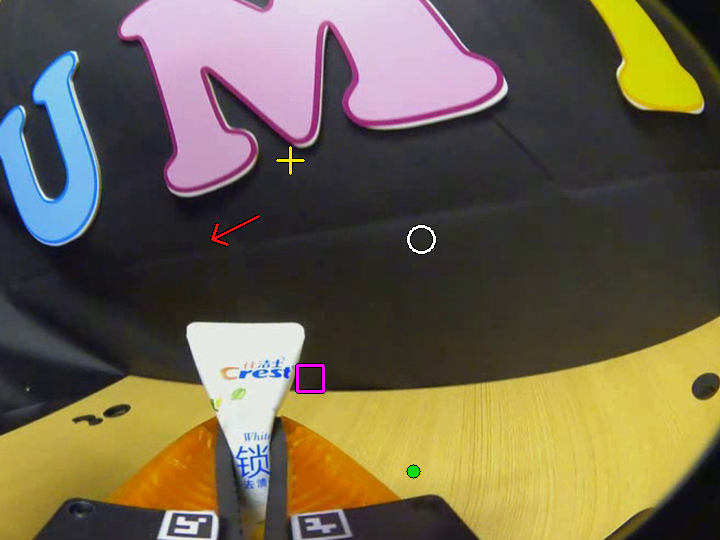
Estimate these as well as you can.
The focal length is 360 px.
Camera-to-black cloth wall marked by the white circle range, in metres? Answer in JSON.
{"estimate_m": 0.325}
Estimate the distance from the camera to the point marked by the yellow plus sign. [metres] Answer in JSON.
{"estimate_m": 0.312}
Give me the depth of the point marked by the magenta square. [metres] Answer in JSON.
{"estimate_m": 0.440}
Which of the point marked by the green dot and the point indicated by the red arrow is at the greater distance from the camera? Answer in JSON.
{"estimate": "point indicated by the red arrow"}
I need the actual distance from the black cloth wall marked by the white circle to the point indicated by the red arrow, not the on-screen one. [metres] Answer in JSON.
{"estimate_m": 0.223}
